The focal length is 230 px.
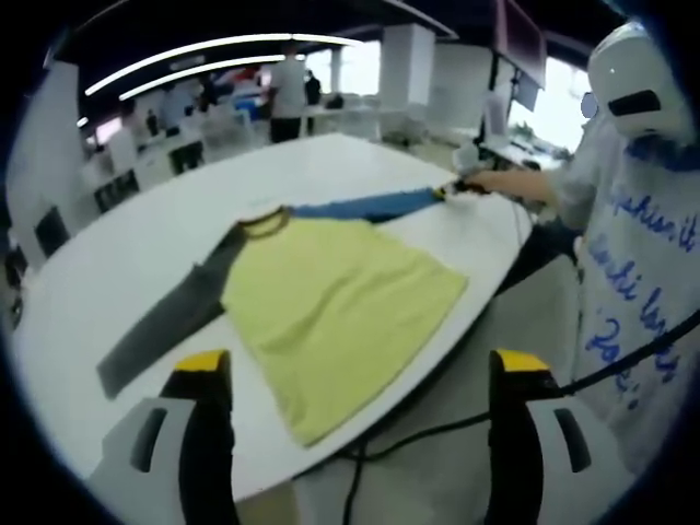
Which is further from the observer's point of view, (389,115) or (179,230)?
(389,115)

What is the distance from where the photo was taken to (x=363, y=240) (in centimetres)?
47.5

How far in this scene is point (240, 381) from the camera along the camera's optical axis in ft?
0.80

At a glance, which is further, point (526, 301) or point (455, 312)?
point (455, 312)

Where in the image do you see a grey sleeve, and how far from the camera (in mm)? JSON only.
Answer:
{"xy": [164, 323], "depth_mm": 279}

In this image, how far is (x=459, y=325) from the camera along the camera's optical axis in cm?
33.2

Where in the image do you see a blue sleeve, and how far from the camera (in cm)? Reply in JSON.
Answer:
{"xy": [366, 203], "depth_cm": 58.7}

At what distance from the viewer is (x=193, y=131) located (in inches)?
58.62

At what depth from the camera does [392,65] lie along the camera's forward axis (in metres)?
3.24

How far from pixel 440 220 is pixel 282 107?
1.86 metres

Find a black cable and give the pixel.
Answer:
(436, 428)

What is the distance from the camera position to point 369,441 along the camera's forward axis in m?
0.22

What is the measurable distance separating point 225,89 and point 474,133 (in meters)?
5.22

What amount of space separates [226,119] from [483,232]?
74.80 inches

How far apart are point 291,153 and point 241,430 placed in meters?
1.02

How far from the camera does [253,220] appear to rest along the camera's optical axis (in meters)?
0.49

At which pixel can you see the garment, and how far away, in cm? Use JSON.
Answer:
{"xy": [328, 306], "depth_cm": 34.8}

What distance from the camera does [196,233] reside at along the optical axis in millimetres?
474

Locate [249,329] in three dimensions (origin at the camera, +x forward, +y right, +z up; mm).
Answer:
(296, -157, -104)

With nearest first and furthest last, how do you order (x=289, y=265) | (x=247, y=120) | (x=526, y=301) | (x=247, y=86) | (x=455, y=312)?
(x=526, y=301), (x=455, y=312), (x=289, y=265), (x=247, y=120), (x=247, y=86)

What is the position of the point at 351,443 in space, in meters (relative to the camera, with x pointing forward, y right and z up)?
(0.210, -0.010, -0.220)
